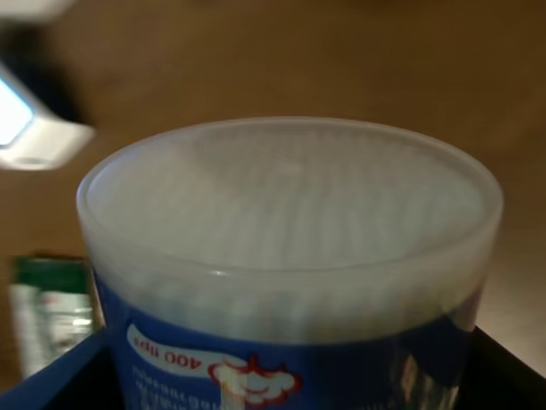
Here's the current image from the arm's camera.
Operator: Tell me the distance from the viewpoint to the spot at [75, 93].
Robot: 43.9 cm.
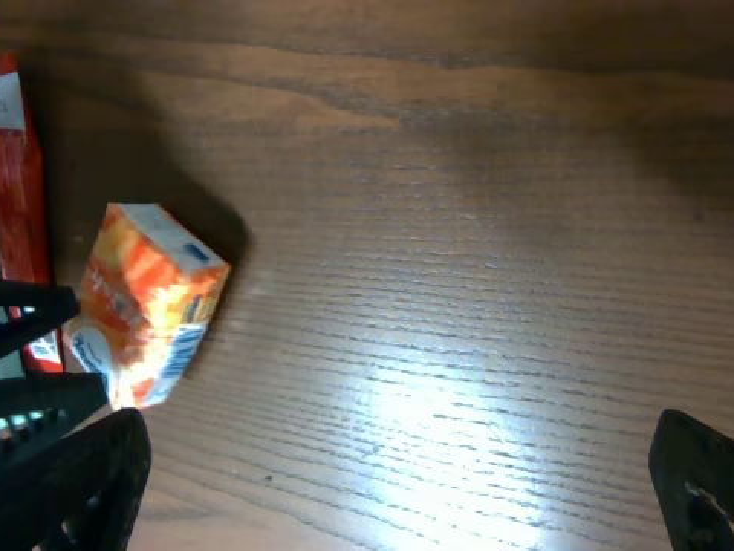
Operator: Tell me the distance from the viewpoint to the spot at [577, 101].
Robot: 15.9 cm.
